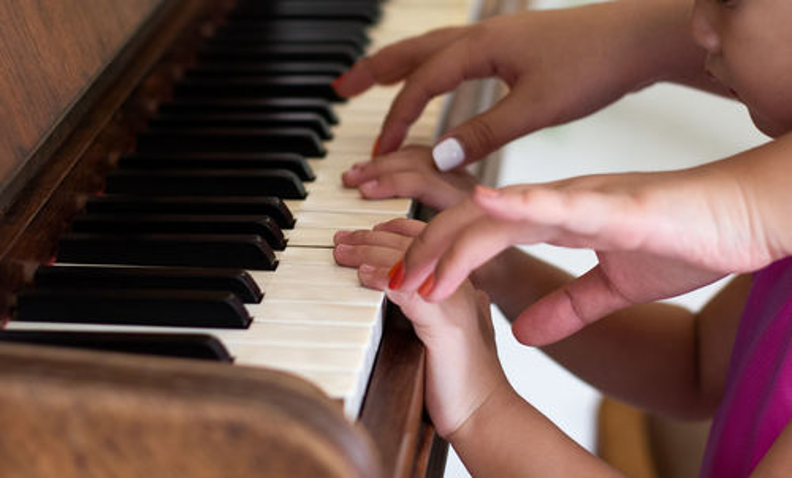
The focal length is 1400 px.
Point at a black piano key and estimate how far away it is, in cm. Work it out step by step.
Pixel: (133, 307)
Edge pixels: (18, 304), (246, 311)
Apparent size = √((246 - 18)² + (311 - 304)²) = 228 px
Actual size ≈ 9.0 cm
Distance = focal length · actual size / apparent size = 1400 · 9.0 / 228 = 55.3 cm
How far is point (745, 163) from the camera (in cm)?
52.1
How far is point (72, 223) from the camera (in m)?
0.631
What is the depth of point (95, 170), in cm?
66.7
